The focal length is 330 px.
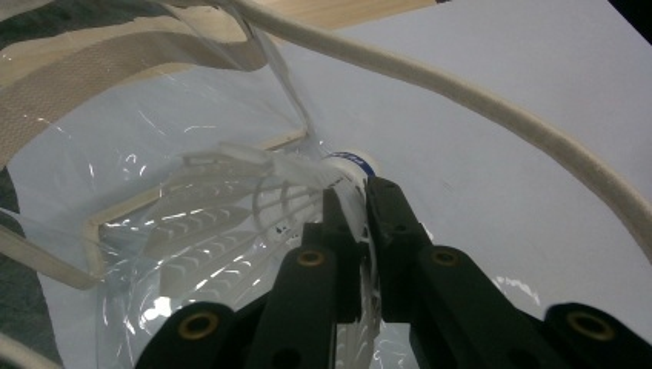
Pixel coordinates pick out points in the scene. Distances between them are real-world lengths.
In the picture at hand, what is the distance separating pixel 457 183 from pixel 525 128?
243 millimetres

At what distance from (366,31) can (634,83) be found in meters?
0.386

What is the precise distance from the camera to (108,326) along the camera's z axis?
25.0 cm

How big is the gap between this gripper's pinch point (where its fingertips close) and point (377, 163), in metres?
0.230

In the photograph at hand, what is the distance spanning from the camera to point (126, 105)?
1.028 feet

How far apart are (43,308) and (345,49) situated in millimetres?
289

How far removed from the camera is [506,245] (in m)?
0.332

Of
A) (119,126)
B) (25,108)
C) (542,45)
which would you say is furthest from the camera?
(542,45)

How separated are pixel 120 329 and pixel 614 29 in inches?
28.49

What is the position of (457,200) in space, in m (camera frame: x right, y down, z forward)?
(0.133, 0.016, 0.340)

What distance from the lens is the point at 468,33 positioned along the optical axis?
43.5 cm

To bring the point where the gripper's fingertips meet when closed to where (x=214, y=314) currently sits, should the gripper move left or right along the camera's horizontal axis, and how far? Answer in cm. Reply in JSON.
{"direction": "left", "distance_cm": 2.9}

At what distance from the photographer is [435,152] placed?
1.168 ft

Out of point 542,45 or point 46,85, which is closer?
point 46,85

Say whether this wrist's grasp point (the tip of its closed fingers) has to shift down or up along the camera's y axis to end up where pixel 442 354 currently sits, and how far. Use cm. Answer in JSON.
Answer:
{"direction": "down", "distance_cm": 2.3}

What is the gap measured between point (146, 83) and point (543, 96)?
46.1 centimetres

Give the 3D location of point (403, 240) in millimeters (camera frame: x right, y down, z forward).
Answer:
(18, 13, 76)

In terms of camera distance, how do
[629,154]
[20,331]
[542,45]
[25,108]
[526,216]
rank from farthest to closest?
1. [542,45]
2. [629,154]
3. [526,216]
4. [20,331]
5. [25,108]

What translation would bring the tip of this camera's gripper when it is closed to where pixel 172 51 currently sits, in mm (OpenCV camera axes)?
(-96, -83, 74)

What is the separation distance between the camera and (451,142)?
365 millimetres

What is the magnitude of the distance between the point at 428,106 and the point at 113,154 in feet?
1.054

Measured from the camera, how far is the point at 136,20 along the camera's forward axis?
17.7 cm

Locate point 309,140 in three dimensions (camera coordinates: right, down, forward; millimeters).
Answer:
(-16, -44, 332)

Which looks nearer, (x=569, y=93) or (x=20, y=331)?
(x=20, y=331)

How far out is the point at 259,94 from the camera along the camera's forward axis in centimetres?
34.1

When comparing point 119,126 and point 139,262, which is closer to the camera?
point 139,262

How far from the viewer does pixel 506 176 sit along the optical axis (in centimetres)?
36.3
